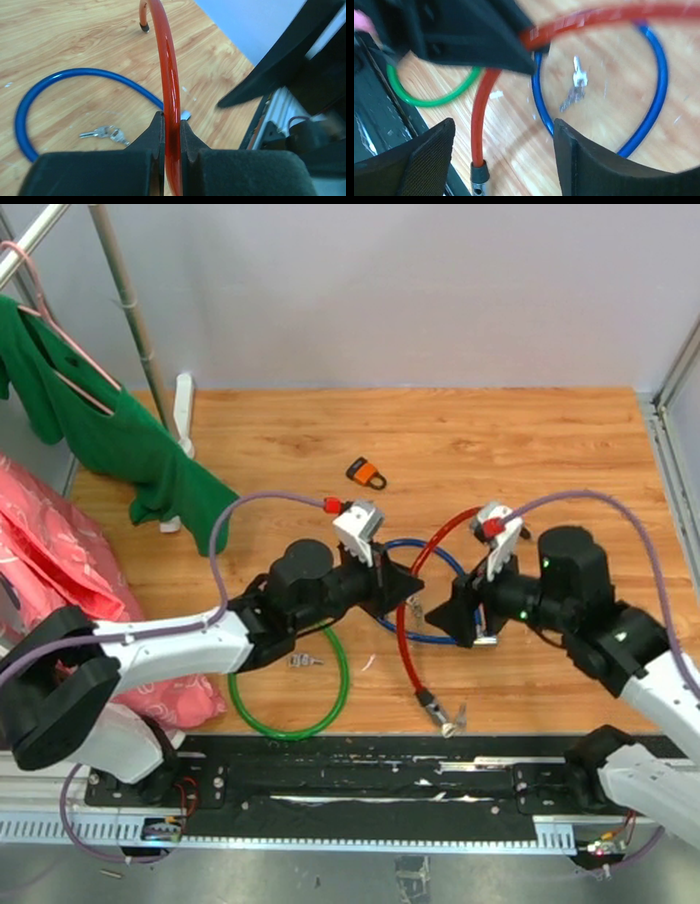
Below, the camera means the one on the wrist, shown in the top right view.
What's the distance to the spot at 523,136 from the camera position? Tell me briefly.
I'd say 12.7 in.

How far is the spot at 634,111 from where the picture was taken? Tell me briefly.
It's roughly 11.9 in from the lens.

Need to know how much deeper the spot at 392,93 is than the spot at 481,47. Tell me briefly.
by 9.1 in

